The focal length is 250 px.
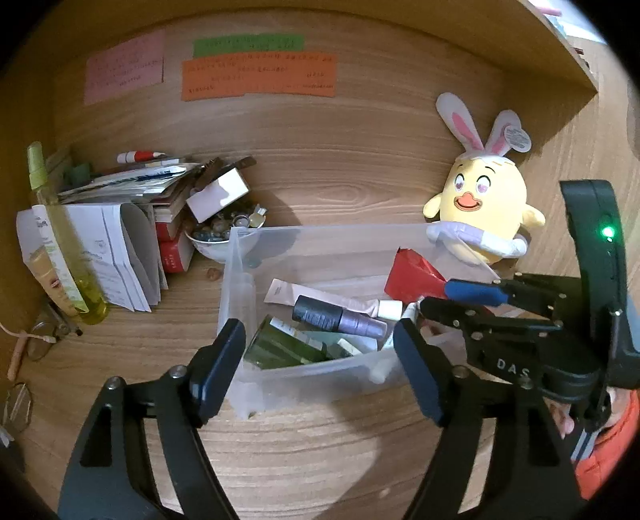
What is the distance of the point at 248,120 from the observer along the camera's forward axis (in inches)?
11.17

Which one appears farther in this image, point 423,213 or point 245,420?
point 423,213

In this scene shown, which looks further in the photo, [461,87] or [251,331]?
[461,87]

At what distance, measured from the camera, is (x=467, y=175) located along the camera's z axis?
0.988 feet

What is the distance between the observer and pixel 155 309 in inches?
9.28

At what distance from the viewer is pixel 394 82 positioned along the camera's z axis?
28.1 cm

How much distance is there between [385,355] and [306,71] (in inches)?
13.16

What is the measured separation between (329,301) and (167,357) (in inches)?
6.99

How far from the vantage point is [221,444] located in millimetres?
136

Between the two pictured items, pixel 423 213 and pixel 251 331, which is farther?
pixel 423 213

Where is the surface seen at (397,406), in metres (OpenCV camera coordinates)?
(0.065, 0.125, 0.174)

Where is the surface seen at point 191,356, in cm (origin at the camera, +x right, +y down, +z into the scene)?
(-12.3, 9.3, 19.7)

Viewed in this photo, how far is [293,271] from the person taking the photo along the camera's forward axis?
0.923 feet

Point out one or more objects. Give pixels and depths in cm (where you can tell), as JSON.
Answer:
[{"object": "tall yellow-green spray bottle", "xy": [60, 239]}, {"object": "wood-grain counter", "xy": [303, 452], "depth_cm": 14.0}]

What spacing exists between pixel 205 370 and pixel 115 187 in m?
0.236

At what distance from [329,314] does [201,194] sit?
197 millimetres

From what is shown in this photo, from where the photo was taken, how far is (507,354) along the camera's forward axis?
0.088 m

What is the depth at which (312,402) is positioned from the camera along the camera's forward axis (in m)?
0.169
